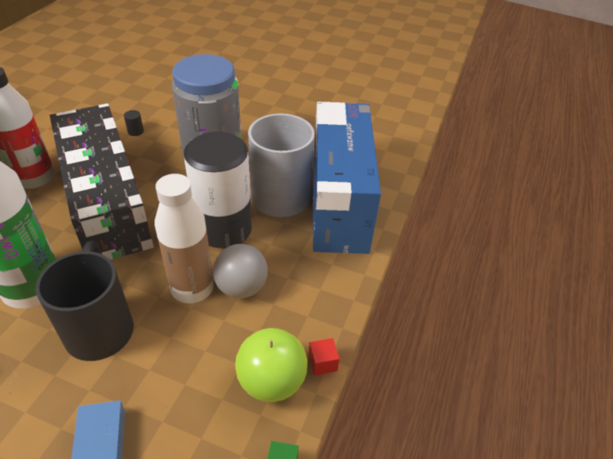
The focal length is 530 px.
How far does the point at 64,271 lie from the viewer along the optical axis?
0.493 metres

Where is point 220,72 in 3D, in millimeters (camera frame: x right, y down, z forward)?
(-100, -183, 611)

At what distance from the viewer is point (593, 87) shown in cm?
251.3

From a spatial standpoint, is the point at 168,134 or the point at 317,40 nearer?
the point at 168,134

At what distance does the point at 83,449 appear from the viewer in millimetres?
426

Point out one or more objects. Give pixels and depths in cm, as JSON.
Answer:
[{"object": "cap", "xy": [133, 122], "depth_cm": 73.7}, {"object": "cube", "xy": [323, 356], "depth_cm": 49.0}, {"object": "mug", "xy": [93, 320], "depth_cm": 46.3}, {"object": "box", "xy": [344, 179], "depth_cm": 55.7}]

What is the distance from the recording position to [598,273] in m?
1.693

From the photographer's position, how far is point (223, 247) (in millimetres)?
604

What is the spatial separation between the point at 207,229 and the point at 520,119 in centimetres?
206.1

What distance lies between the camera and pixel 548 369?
4.734 feet

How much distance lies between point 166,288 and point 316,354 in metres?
0.185

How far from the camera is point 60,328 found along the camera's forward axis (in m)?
0.467

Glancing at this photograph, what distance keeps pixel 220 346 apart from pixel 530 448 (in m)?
1.082

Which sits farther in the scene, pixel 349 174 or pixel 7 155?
pixel 7 155

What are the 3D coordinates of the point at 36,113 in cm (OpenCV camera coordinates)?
(-40.1, -17.3, 78.1)

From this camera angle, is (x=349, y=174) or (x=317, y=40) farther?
(x=317, y=40)

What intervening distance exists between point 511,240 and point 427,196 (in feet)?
1.077

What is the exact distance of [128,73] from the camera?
872 mm
